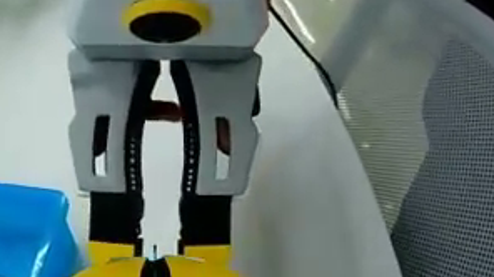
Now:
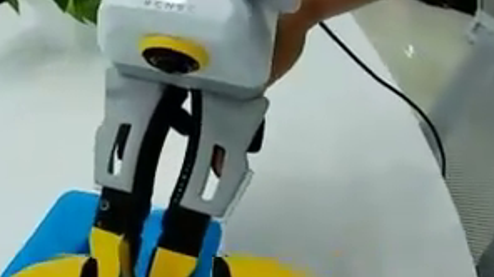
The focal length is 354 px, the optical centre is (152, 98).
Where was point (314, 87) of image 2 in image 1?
hidden
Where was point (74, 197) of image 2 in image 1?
out of view
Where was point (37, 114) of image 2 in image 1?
out of view
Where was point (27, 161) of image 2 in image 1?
out of view
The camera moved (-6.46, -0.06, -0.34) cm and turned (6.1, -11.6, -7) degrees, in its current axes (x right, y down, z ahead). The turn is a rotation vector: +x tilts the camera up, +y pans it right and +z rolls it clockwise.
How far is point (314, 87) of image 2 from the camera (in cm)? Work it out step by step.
Match in image 1: hidden, so can't triangulate
Estimated depth ≈ 47.8 cm
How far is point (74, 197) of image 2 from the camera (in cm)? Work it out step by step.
Match in image 1: out of view, so can't triangulate
Estimated depth ≈ 25.4 cm
